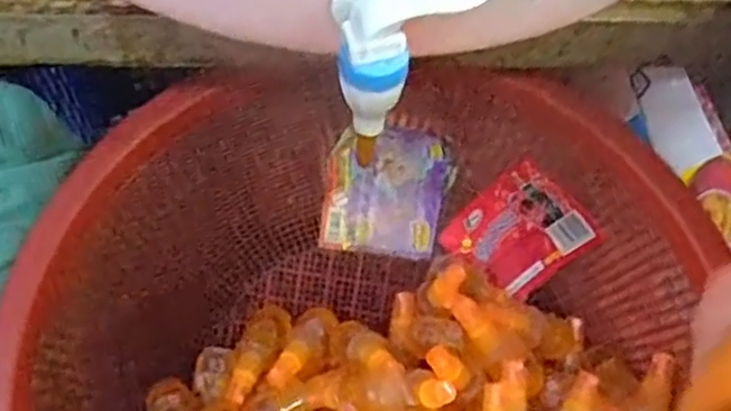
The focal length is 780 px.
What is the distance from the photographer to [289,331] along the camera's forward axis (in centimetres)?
57.0

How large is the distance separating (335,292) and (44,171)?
240 millimetres

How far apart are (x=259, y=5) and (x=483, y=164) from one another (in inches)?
10.66

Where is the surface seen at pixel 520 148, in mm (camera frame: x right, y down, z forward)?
(107, -39, 537)

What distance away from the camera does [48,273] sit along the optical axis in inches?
17.78

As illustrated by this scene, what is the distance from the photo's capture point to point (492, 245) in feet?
1.972

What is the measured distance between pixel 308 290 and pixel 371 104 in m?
0.344

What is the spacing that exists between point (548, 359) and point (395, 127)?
0.644 ft

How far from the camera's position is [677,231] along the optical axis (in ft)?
1.558

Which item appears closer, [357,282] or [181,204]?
[181,204]

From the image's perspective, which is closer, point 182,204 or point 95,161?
point 95,161

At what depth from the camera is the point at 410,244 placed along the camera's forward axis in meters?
0.623

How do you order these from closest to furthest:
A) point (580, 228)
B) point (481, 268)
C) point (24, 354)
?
1. point (24, 354)
2. point (580, 228)
3. point (481, 268)

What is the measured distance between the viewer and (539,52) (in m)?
0.440

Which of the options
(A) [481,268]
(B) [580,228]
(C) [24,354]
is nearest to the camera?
(C) [24,354]

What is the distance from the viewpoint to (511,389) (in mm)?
487

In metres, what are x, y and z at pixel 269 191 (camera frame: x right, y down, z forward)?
(-0.071, -0.010, 0.581)

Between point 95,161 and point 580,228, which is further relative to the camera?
point 580,228

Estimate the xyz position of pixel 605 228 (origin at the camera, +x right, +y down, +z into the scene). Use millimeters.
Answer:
(164, 16, 534)

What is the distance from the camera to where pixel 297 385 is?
0.543 meters

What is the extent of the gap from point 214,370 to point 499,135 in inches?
10.24

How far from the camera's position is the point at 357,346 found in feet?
1.756

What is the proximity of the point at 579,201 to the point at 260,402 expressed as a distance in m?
0.260
